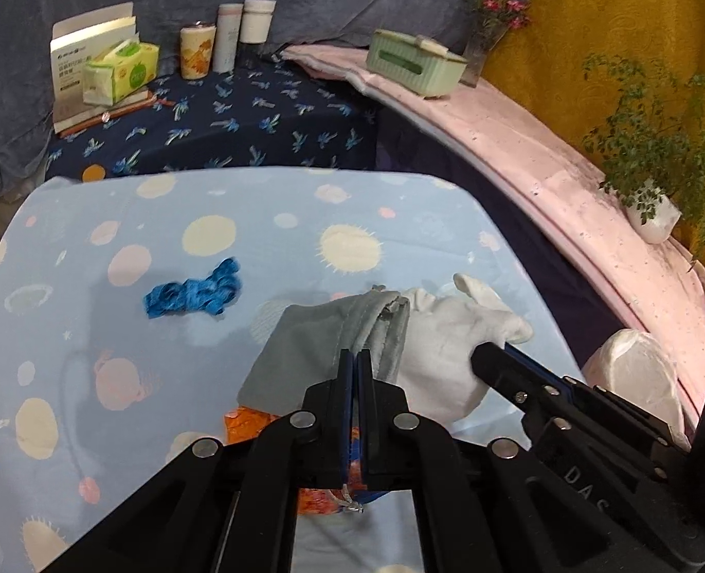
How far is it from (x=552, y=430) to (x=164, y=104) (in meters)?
0.698

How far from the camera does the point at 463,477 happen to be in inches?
2.23

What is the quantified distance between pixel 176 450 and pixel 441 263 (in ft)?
0.982

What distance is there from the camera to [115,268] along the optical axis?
22.7 cm

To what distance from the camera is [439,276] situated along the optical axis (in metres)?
0.315

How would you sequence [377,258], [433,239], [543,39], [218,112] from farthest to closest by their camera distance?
[543,39], [218,112], [433,239], [377,258]

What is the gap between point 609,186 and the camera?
542 mm

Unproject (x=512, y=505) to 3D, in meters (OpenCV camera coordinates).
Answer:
(0.032, 0.045, 0.047)

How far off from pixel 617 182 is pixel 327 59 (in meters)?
0.756

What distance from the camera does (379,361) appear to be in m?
0.131

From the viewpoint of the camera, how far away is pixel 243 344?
0.730 feet

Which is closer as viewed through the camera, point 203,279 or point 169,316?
point 169,316

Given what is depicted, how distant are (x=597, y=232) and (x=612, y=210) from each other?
0.254 m

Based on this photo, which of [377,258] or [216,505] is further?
[377,258]

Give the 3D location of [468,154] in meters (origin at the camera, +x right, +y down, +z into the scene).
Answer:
(0.199, -0.226, 0.483)

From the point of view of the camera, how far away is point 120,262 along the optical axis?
231 mm

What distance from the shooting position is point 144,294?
0.220 meters

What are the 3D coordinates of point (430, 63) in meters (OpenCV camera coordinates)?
(0.152, -0.435, 0.494)

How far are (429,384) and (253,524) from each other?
12.4cm

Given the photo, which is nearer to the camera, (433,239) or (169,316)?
(169,316)

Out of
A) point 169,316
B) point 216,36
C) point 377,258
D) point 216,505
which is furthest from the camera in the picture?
point 216,36

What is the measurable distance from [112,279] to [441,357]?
269mm

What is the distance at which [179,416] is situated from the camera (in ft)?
0.583
